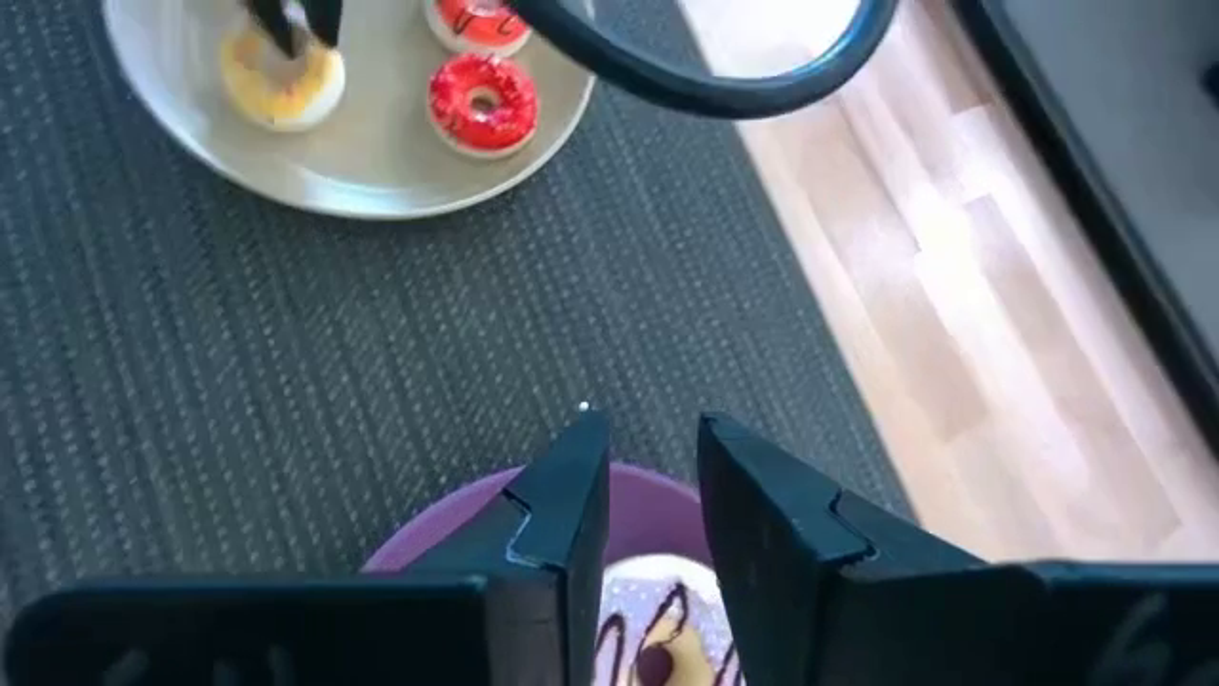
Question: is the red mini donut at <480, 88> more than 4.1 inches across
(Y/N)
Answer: N

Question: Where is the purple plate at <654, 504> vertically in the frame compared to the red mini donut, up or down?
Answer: Down

